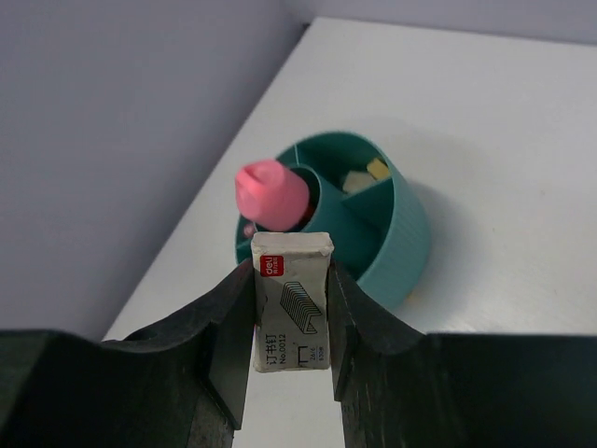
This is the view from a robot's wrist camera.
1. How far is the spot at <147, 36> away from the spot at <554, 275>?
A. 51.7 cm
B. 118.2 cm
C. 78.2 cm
A
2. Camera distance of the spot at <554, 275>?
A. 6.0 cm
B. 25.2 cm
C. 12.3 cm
B
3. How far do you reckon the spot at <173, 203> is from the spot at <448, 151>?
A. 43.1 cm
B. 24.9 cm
A
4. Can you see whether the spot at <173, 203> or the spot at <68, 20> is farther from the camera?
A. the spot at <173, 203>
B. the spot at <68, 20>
A
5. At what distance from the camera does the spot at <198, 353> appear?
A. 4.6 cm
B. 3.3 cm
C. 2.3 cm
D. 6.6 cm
D
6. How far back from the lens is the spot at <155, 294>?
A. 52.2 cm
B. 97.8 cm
A
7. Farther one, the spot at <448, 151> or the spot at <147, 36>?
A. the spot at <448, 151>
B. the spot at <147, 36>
B
